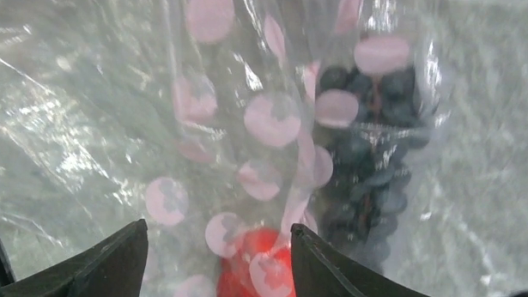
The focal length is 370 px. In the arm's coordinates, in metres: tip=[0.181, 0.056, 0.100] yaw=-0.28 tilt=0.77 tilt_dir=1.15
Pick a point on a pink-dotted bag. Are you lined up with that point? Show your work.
Pink-dotted bag: at (75, 110)
Spot straight below the gripper: (202, 197)
Gap right in the image: about -0.078 m
Gap up in the image: about 0.055 m
Image right, in the arm's axes = (cos(yaw), sin(yaw)) = (cos(-0.28), sin(-0.28)) = (0.961, -0.276)
Image up, in the arm's axes = (-sin(yaw), cos(yaw)) = (0.276, 0.961)
Move = gap right * image right + gap up * image up = -0.078 * (0.961, -0.276) + 0.055 * (0.276, 0.961) = (-0.060, 0.074) m
Goal = tip + move = (0.181, 0.056) + (-0.060, 0.074) = (0.121, 0.130) m
Distance to move = sqrt((-0.060)^2 + 0.074^2) = 0.095 m
Lined up (within 0.02 m)? 0.095 >= 0.02, so no
